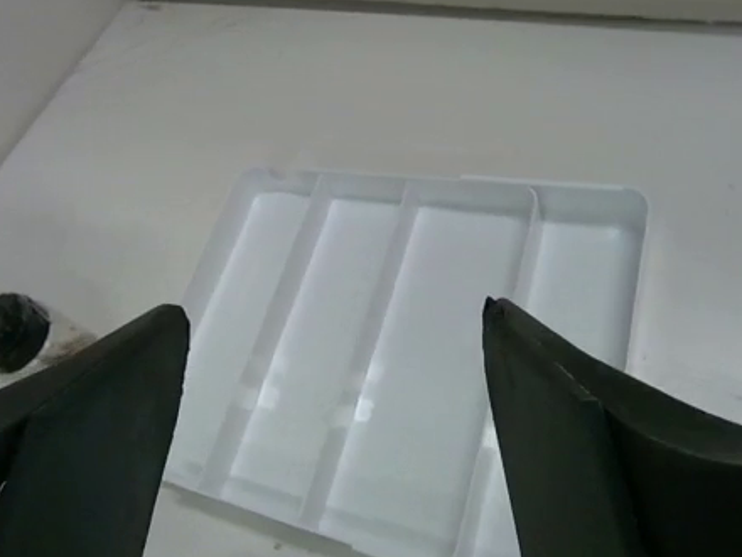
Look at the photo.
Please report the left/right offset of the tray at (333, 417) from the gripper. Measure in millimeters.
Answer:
Left by 11 mm
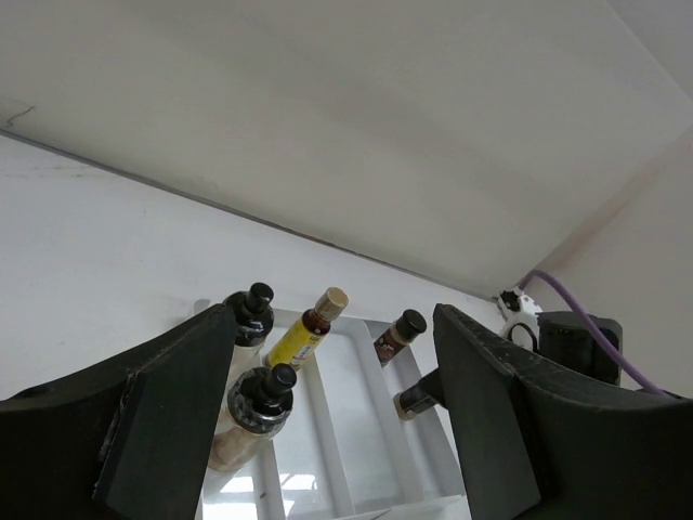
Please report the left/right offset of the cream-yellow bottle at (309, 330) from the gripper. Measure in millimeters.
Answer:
Left by 39 mm
